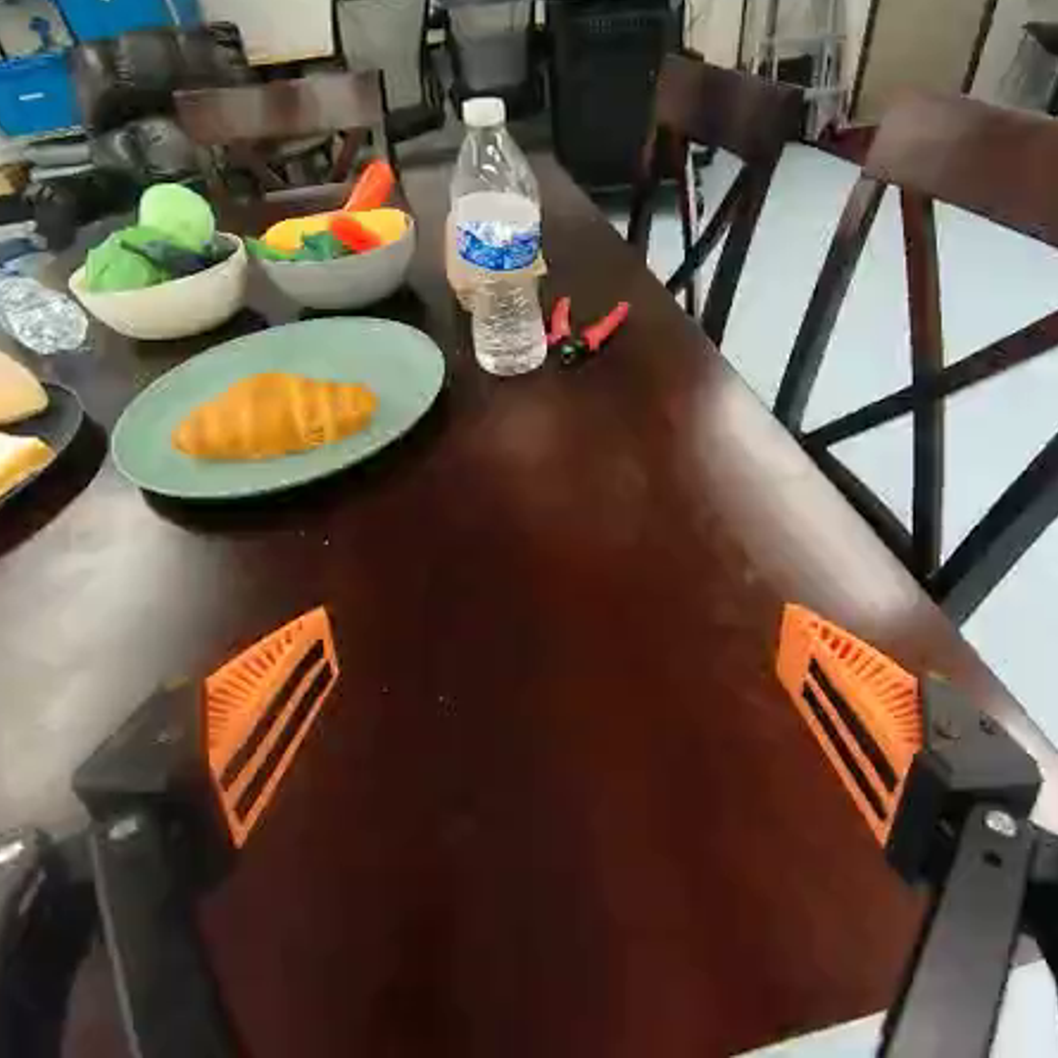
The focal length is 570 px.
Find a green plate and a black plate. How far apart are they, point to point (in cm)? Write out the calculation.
Green plate: at (400, 369), depth ≈ 47.8 cm
Black plate: at (65, 424), depth ≈ 45.4 cm
Offset in the image plane ≈ 27.0 cm
Depth offset = 47.8 − 45.4 = 2.4 cm
Distance = √(offset in the image plane² + depth offset²) = √(27.0² + 2.4²) = 27.1 cm
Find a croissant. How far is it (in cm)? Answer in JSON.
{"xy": [274, 419], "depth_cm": 40.1}
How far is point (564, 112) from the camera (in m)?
2.773
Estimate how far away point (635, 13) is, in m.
2.575
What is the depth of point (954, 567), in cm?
53.2
